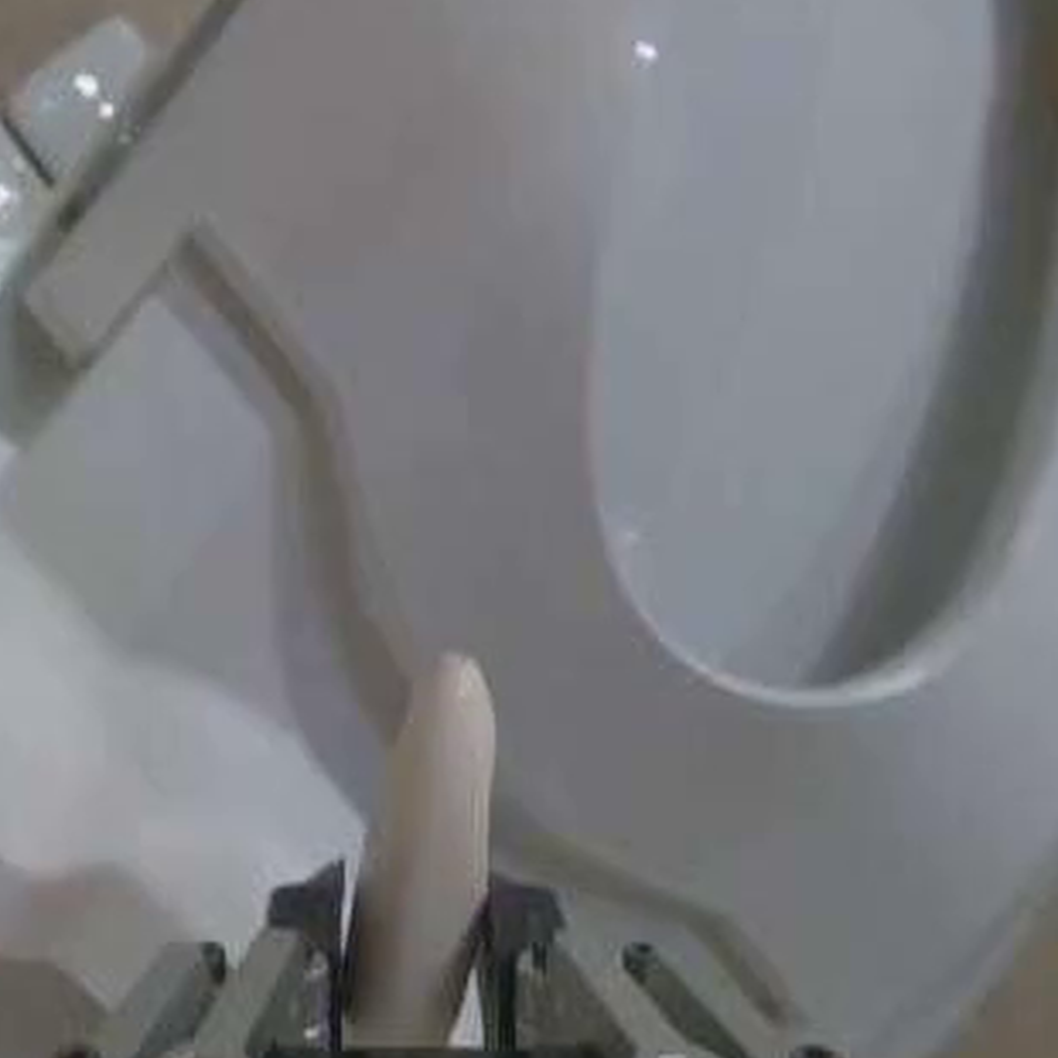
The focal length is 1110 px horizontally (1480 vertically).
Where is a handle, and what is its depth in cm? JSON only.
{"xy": [438, 817], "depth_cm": 17.6}
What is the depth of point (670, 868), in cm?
39.1
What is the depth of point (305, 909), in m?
0.178
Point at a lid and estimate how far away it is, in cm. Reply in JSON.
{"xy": [817, 254], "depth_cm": 40.6}
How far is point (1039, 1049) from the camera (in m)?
0.623
